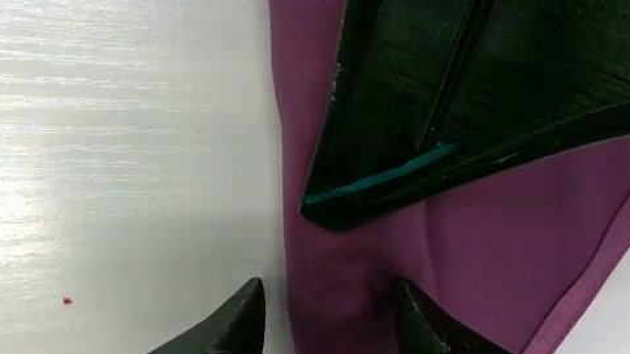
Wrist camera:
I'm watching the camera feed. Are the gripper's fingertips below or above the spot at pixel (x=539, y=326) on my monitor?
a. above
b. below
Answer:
a.
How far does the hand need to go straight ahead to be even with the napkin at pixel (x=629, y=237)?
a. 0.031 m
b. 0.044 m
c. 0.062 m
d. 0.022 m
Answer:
b.
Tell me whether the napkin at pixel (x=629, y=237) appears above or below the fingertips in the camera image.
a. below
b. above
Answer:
b.
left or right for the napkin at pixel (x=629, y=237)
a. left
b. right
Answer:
b.
